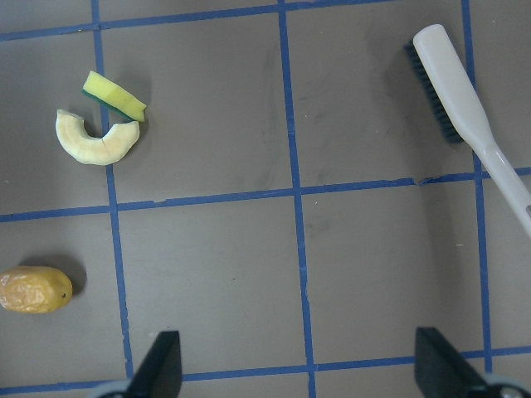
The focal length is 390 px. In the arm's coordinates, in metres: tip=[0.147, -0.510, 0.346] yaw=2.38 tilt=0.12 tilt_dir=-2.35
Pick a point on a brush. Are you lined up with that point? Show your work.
Brush: at (456, 105)
Where the gripper would land: (279, 248)
Error right in the image: about 0.208 m
Error up in the image: about 0.167 m
Image right, in the arm's axes = (cos(yaw), sin(yaw)) = (cos(2.38), sin(2.38)) = (-0.724, 0.690)
Image up, in the arm's axes = (-sin(yaw), cos(yaw)) = (-0.690, -0.724)
Move = error right * image right + error up * image up = 0.208 * (-0.724, 0.690) + 0.167 * (-0.690, -0.724) = (-0.266, 0.023) m
New position = tip + move = (0.147, -0.510) + (-0.266, 0.023) = (-0.119, -0.487) m
Length of the move = sqrt((-0.266)^2 + 0.023^2) = 0.267 m
Lined up (within 0.02 m)? 0.267 >= 0.02, so no
